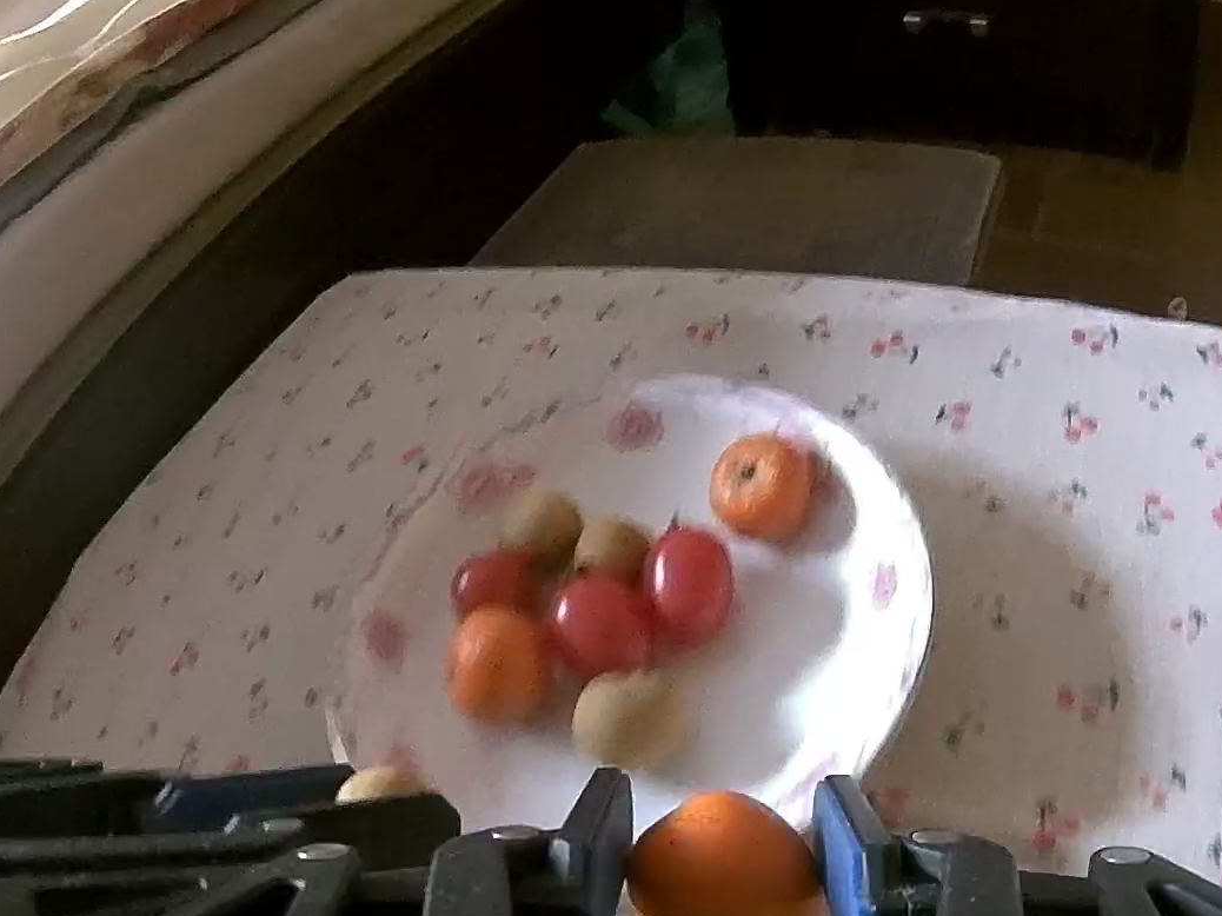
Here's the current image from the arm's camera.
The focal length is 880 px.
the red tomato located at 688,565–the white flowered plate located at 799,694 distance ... 50 mm
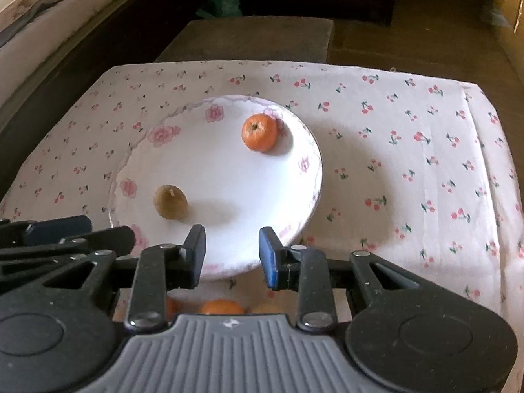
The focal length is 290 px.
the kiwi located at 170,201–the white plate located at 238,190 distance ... 60 mm
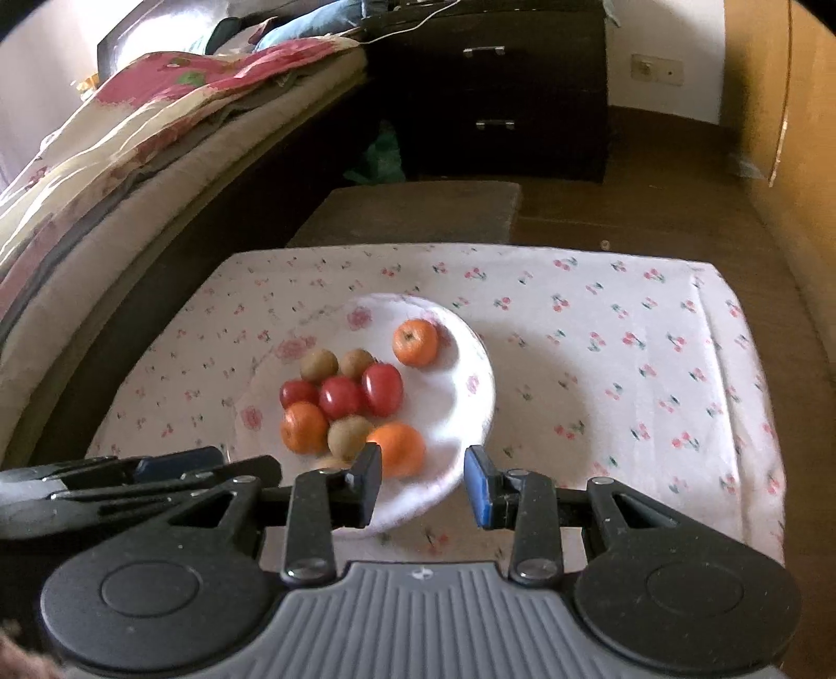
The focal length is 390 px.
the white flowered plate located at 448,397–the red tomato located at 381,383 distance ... 46 mm
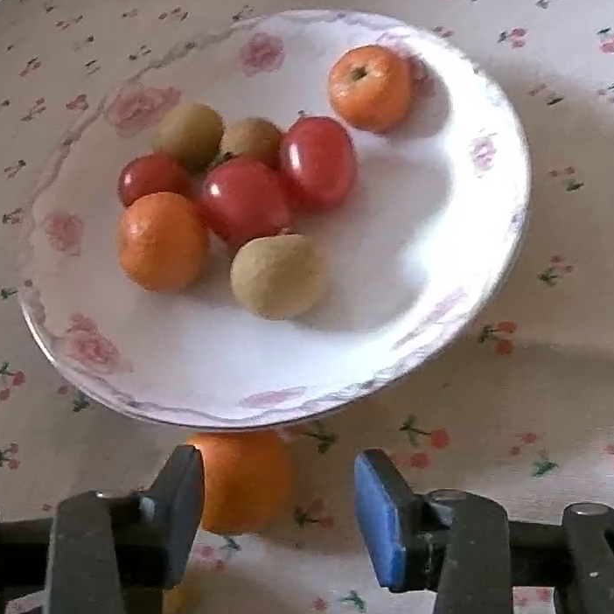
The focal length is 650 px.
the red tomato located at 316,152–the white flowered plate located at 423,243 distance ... 49 mm
